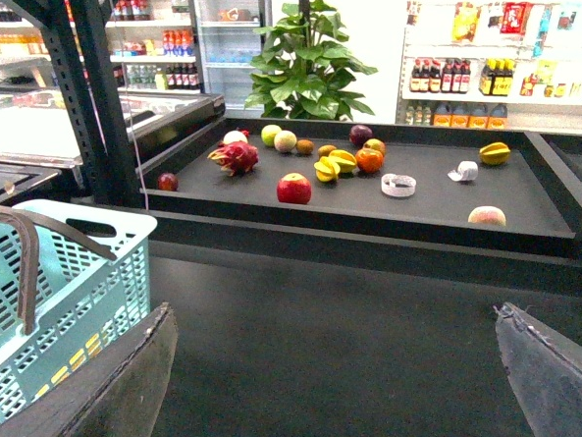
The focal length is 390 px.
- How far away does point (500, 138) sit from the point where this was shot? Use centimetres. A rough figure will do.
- Around 142 centimetres.
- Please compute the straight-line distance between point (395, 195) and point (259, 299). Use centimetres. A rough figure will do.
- Close to 57 centimetres.
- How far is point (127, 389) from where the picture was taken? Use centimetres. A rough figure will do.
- The depth is 8 centimetres.
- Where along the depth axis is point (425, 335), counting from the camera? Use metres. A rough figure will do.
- I'd estimate 0.64 metres.
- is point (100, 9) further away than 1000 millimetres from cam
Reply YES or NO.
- NO
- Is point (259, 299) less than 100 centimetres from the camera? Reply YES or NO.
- YES
